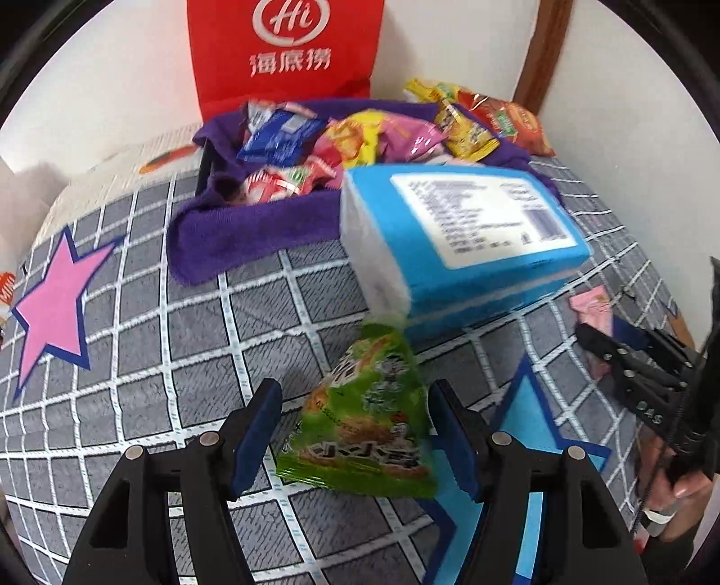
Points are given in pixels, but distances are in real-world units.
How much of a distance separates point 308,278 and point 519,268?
0.385 feet

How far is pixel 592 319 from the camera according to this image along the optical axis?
159mm

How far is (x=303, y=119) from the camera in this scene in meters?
0.18

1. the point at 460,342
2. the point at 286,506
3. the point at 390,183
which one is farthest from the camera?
the point at 460,342

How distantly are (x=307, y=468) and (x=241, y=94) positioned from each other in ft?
1.20

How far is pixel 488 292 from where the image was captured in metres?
0.12

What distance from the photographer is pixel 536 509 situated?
97 millimetres

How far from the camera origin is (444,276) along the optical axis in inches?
4.10

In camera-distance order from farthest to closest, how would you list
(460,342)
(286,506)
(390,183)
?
1. (460,342)
2. (390,183)
3. (286,506)

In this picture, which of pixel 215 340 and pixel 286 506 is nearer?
pixel 286 506

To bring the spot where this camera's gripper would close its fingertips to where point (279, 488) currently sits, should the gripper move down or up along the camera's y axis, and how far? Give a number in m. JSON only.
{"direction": "down", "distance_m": 0.045}

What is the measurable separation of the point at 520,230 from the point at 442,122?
22.2 cm

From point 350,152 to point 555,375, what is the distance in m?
0.21

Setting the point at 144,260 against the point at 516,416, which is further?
the point at 144,260

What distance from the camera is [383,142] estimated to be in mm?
164

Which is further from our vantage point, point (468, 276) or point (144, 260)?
point (144, 260)

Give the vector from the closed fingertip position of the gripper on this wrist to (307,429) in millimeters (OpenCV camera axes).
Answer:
(-18, 11, -31)

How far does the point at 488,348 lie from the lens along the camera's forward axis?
0.492ft

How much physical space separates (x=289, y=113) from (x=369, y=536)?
287 mm

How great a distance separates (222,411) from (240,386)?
16 millimetres

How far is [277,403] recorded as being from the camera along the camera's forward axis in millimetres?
107

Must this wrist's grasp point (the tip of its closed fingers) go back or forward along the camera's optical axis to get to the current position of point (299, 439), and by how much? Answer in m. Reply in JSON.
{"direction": "back", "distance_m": 0.029}

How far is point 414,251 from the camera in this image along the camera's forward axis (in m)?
0.11

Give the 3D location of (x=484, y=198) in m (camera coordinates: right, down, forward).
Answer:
(0.073, -0.064, 0.133)

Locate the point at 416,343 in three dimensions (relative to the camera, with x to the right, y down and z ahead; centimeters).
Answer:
(3.3, 1.6, 14.2)

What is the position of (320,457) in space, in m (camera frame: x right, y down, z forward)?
(-0.014, 0.059, 0.101)

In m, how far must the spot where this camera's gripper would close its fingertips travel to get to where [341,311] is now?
0.04
